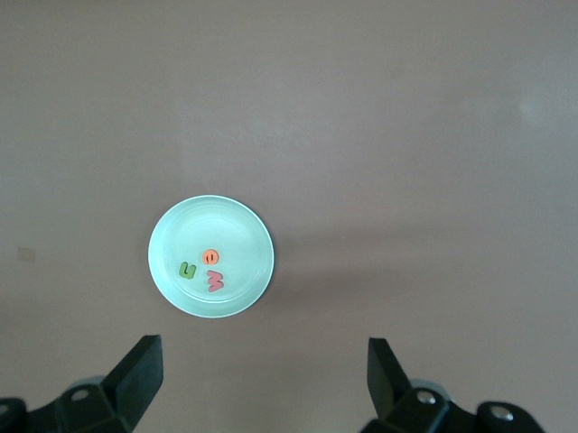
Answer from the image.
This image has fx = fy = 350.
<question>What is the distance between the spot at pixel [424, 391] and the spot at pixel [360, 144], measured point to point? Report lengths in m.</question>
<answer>Approximately 0.484 meters.</answer>
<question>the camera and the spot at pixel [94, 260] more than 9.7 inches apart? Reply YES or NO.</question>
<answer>YES</answer>
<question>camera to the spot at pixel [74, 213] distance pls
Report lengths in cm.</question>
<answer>57.0 centimeters or so.</answer>
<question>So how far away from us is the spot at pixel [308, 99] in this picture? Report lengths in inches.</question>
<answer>That's 21.6 inches.</answer>
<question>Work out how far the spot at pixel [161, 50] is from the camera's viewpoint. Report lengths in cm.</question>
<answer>It's about 54.2 centimeters away.</answer>
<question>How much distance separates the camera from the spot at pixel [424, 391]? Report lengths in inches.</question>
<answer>Roughly 4.2 inches.</answer>
